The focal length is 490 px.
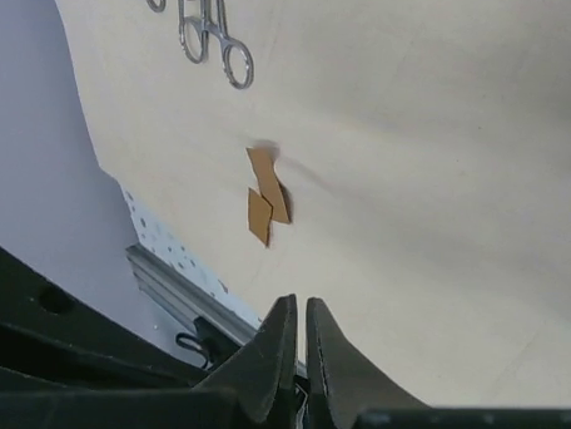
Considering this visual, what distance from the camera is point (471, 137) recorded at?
0.699 feet

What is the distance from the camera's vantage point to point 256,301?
1.500ft

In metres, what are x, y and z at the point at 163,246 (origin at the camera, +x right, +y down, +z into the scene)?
(-0.150, 0.040, 0.614)

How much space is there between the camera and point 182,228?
0.524 meters

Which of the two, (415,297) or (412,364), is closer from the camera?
(415,297)

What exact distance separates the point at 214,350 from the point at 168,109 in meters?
0.301

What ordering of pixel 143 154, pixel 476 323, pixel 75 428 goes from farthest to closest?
pixel 143 154 > pixel 476 323 > pixel 75 428

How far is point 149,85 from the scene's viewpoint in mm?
444

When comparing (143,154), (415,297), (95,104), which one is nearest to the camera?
(415,297)

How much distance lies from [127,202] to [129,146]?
0.205 meters

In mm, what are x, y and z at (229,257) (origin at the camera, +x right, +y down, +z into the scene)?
(-52, 41, 463)

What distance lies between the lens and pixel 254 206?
0.376 m

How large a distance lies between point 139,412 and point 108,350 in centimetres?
11.5

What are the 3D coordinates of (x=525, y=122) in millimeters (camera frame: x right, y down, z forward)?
(94, -36, 191)

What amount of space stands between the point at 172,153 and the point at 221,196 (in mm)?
76

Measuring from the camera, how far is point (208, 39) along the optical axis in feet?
1.129

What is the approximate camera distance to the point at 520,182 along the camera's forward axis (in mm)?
203

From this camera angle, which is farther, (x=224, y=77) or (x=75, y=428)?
(x=224, y=77)

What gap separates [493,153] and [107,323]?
16.5 cm

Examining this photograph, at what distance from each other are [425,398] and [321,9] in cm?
24.4

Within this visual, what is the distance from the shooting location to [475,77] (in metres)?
0.201

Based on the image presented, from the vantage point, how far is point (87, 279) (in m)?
0.723

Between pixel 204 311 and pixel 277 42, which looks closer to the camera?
pixel 277 42
